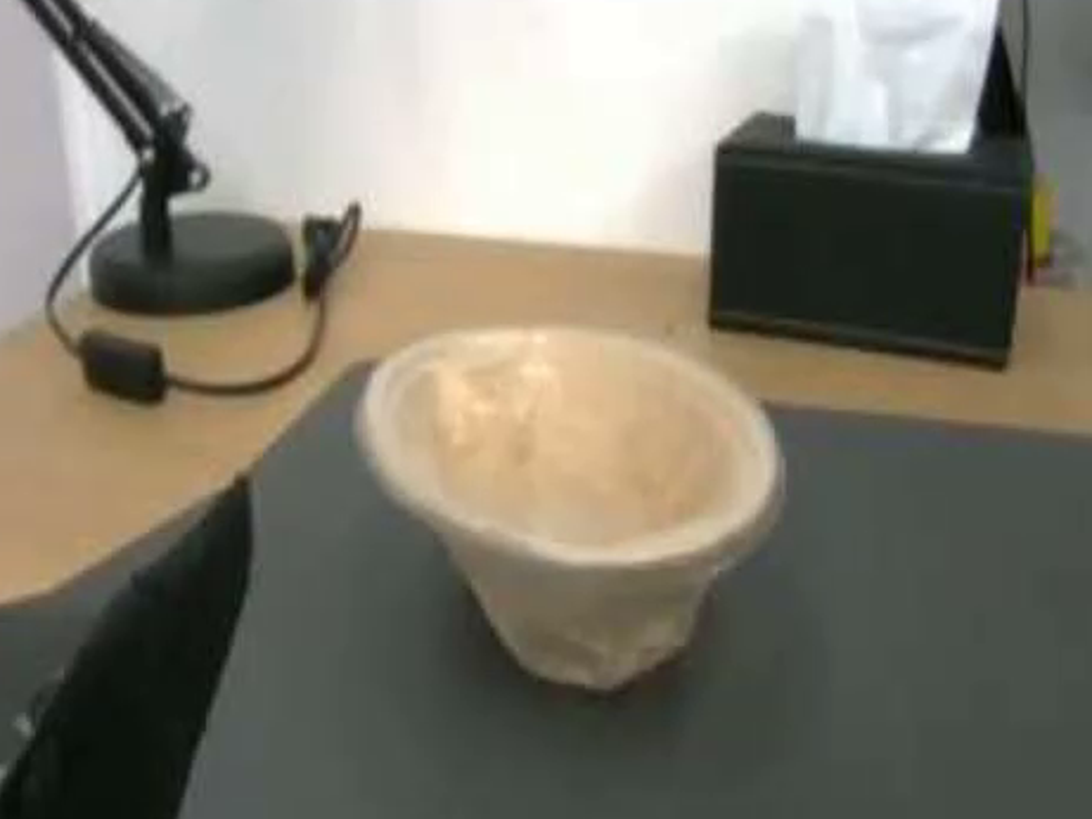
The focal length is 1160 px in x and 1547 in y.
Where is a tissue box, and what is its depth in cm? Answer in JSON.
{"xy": [844, 247], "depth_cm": 73.5}
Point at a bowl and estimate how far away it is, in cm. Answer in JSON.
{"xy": [593, 472], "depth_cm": 52.1}
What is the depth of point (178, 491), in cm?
57.9
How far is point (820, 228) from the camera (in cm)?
73.6
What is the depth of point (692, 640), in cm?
47.9
